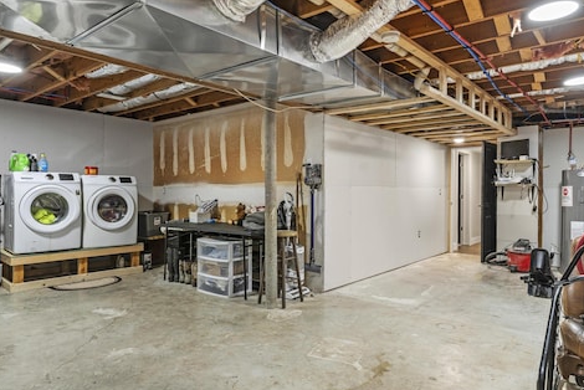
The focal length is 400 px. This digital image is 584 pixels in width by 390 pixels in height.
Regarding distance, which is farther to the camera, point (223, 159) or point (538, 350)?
point (223, 159)

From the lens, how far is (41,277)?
566 centimetres

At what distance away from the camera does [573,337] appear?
6.33 ft

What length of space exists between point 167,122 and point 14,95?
2.19 m

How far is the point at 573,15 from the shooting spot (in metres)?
2.63

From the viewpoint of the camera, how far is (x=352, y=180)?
532cm

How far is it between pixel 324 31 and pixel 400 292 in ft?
11.2

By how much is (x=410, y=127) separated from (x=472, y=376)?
3939 mm

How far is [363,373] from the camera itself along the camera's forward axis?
2.77 metres

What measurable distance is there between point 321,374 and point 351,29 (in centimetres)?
232

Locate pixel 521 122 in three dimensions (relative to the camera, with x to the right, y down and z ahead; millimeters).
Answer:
(3804, -1206, 6333)

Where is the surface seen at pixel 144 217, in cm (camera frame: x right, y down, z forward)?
(-238, 37, 658)

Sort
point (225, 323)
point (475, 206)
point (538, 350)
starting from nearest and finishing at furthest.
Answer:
point (538, 350) < point (225, 323) < point (475, 206)

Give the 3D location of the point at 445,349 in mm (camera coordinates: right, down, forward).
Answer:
(1231, 1235, 3142)

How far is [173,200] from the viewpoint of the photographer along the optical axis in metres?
7.06

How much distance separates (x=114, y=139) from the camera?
691cm

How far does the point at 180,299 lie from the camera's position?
4642 millimetres

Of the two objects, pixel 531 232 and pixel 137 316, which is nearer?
pixel 137 316

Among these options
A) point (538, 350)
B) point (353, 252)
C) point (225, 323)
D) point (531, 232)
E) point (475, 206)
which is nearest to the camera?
point (538, 350)

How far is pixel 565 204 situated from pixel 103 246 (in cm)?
680

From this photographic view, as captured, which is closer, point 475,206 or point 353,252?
point 353,252

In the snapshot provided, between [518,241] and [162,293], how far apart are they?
5.44 m

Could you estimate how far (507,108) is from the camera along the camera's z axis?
5.85 m
